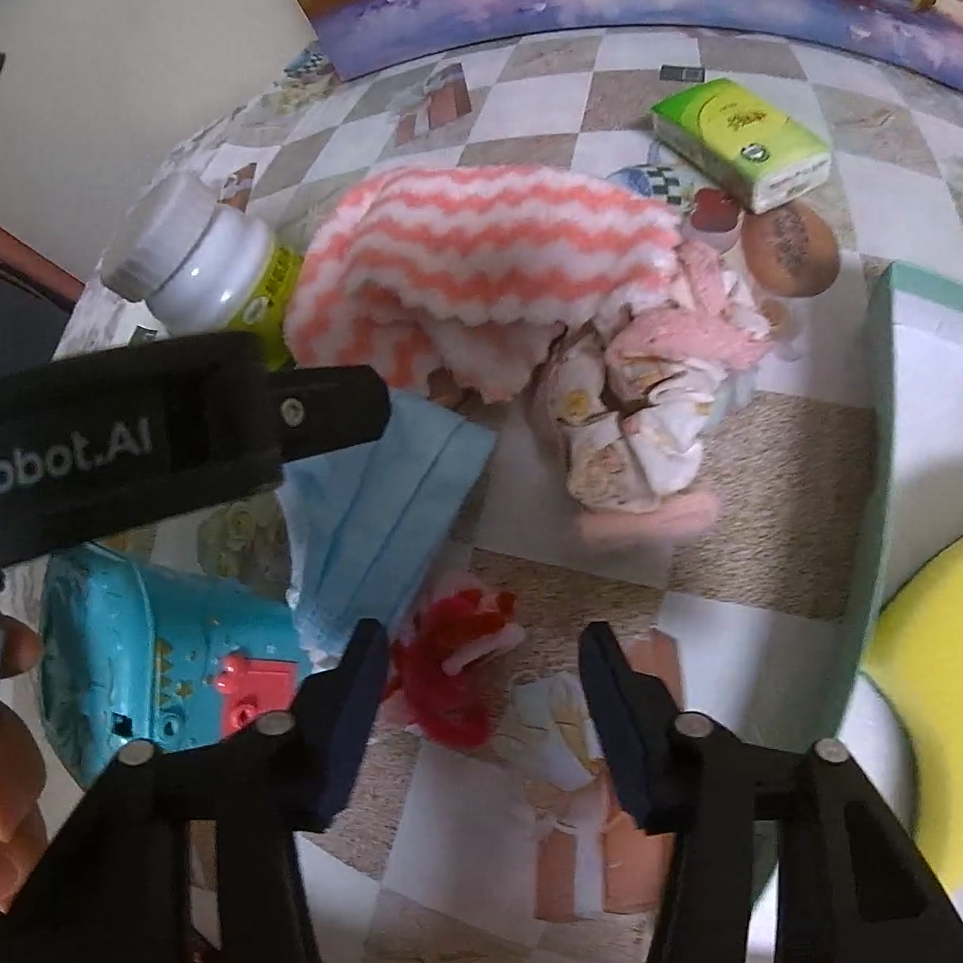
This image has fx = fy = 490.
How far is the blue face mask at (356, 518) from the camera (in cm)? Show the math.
Real size ≈ 7.7 cm
Edges: (298, 628), (421, 398)
Apparent size = √((421 − 298)² + (628 − 398)²) = 261 px
Depth = focal length × real size / apparent size = 490 × 7.7 / 261 = 14.5 cm
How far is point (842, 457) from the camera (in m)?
0.116
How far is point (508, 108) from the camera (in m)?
0.203
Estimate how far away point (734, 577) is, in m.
0.124
